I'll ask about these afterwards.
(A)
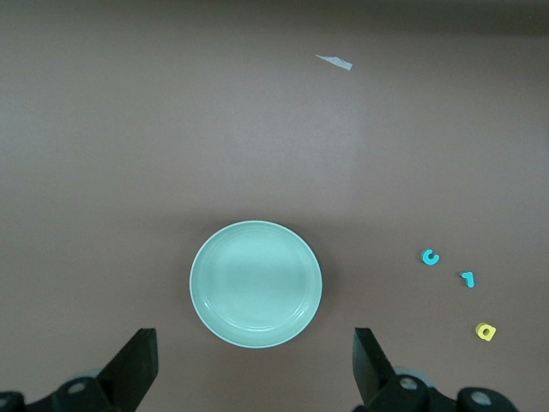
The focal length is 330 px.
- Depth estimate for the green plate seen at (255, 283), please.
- 51.8 cm
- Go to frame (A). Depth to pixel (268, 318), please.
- 52.1 cm
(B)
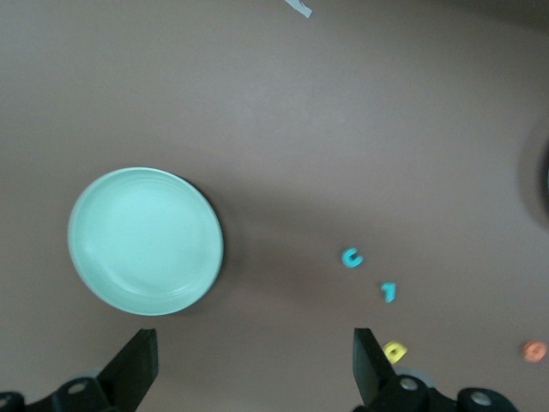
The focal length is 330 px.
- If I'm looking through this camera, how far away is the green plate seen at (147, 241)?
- 45.0 cm
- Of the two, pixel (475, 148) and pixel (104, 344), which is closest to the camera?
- pixel (475, 148)
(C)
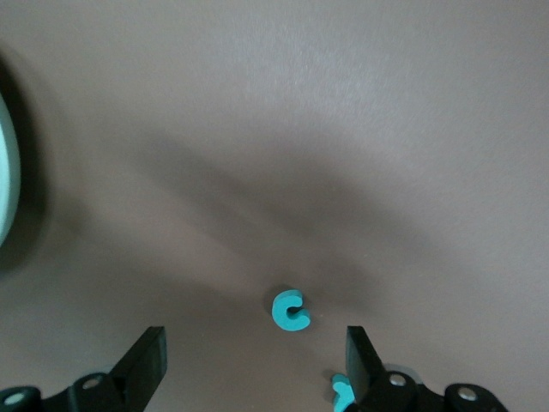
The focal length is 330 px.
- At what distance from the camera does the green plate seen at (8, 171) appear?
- 17.8 cm
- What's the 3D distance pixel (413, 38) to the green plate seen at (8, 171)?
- 22.5 cm
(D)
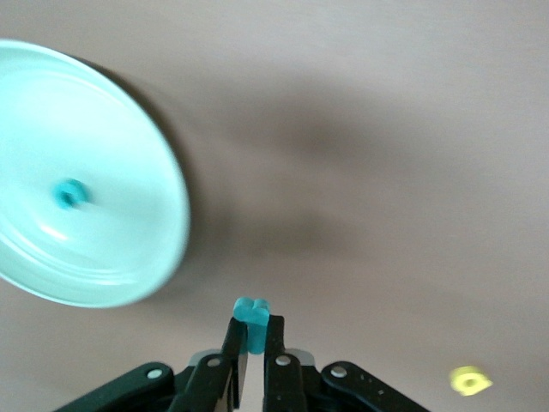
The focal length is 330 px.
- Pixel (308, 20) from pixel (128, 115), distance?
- 13.0 cm
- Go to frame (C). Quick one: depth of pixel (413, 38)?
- 16.9 cm
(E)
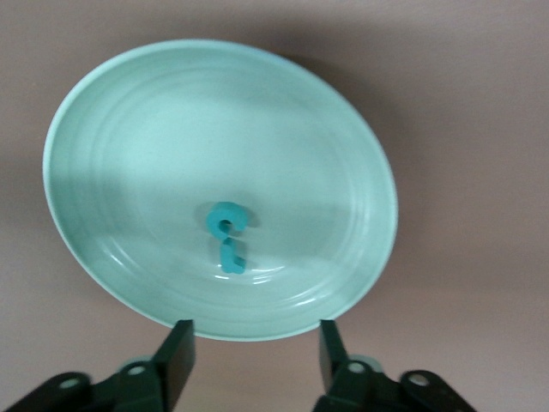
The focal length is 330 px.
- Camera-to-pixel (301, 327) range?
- 23.0 cm
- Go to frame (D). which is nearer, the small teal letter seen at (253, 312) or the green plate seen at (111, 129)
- the small teal letter
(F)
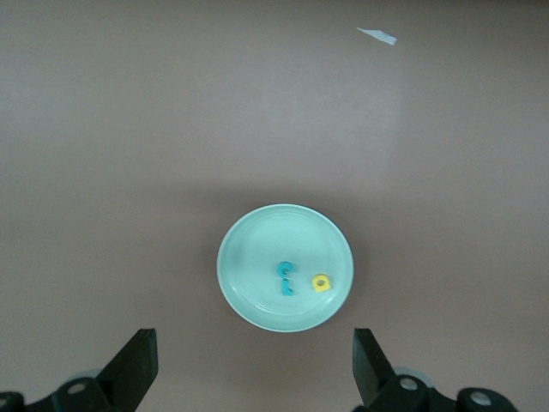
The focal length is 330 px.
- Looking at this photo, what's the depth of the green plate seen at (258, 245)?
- 50.5 cm
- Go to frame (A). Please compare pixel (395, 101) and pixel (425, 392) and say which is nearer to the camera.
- pixel (425, 392)
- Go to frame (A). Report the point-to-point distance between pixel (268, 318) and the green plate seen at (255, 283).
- 6.0 cm
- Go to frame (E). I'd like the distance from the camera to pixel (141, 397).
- 9.2 cm
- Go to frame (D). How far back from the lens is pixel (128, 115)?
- 22.1 cm
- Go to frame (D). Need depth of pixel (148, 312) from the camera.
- 30.7 cm
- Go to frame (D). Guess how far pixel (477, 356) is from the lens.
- 28.3 cm
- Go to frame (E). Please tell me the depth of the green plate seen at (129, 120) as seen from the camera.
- 18.1 cm
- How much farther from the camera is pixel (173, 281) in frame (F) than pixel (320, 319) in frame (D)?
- 24.2 cm
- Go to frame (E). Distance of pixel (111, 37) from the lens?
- 16.5 cm
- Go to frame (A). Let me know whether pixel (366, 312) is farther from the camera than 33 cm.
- yes
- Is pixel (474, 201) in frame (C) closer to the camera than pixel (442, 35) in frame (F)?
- yes
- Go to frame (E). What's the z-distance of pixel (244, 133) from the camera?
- 18.2 cm
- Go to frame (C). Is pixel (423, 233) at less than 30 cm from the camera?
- yes
